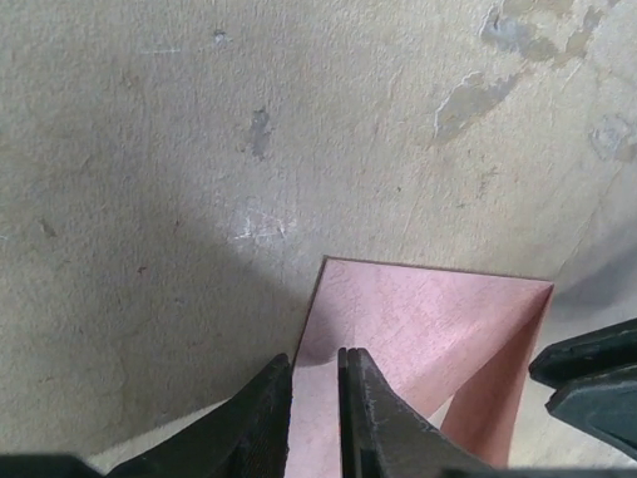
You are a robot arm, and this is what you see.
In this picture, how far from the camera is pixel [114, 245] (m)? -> 0.113 meters
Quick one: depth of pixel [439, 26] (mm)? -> 135 millimeters
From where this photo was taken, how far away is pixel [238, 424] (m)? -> 0.089 meters
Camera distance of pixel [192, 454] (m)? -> 0.075 meters
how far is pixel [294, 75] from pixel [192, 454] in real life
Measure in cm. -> 8.0 centimeters
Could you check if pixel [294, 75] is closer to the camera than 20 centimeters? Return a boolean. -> true
